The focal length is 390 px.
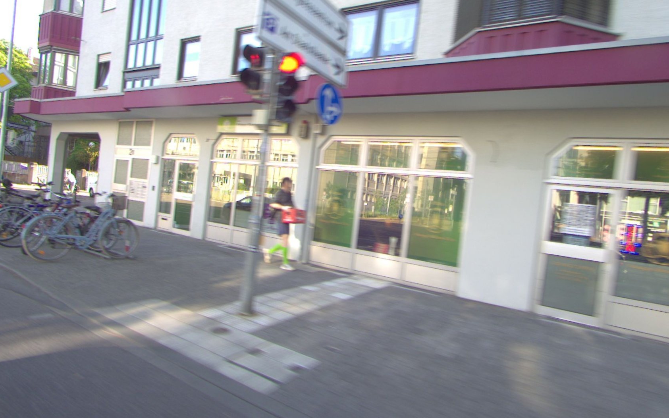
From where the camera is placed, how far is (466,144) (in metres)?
7.38

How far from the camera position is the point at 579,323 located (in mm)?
6171

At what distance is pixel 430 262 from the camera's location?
7.62 meters

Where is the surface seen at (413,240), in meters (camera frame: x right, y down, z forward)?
(1.59, 0.62, 7.87)

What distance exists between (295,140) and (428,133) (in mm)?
3300

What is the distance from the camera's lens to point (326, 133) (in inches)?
356

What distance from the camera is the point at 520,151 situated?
6.82 m

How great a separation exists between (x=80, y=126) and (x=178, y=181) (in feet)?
20.9

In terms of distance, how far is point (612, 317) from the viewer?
6.06 metres

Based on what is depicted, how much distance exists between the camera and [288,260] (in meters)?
8.36

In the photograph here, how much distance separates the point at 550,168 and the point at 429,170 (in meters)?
2.13

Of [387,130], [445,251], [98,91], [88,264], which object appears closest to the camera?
[88,264]

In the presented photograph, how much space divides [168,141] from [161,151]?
390 mm

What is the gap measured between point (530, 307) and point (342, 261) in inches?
151

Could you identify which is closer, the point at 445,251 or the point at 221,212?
the point at 445,251

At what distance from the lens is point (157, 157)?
1235 centimetres

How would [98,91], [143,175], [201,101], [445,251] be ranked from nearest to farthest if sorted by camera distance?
[445,251]
[201,101]
[143,175]
[98,91]

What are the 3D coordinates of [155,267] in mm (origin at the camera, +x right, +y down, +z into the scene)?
(-3179, 995, 6980)

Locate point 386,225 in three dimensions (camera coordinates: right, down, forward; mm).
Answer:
(1482, 456, 11220)

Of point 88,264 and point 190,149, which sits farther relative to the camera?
point 190,149

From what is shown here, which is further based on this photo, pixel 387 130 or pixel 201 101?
pixel 201 101

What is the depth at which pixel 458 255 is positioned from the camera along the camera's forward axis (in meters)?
7.36

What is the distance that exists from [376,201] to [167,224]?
7.02 metres
